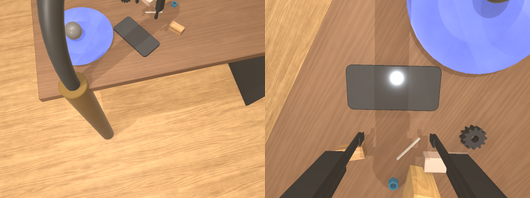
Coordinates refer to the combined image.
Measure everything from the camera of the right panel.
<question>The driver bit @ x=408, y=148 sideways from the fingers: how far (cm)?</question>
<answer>right by 2.1 centimeters</answer>
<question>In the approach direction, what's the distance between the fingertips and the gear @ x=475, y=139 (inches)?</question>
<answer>3.0 inches</answer>
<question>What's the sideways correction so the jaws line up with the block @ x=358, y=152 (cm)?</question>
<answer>left by 7.0 centimeters</answer>
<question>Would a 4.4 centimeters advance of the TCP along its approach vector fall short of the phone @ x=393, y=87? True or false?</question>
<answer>true</answer>
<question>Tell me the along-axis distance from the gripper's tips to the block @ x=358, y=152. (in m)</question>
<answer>0.063 meters</answer>
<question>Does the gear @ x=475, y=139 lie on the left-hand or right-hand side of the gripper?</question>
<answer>right</answer>
